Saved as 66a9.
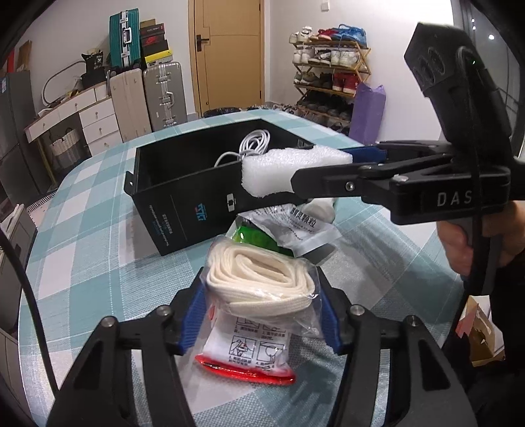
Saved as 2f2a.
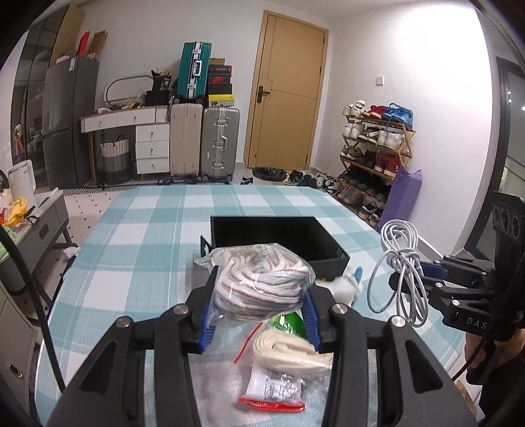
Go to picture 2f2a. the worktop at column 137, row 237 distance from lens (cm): 33.2
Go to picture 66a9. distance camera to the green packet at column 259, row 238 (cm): 16.7
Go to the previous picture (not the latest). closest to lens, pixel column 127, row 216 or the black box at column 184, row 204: black box at column 184, row 204
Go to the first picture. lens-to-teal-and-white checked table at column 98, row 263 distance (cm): 16.3
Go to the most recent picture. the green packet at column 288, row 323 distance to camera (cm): 20.9
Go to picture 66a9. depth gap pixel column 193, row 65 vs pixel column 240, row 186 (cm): 147.2
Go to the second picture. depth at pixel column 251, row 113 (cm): 213.8
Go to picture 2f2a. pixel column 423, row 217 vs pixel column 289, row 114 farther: pixel column 289, row 114
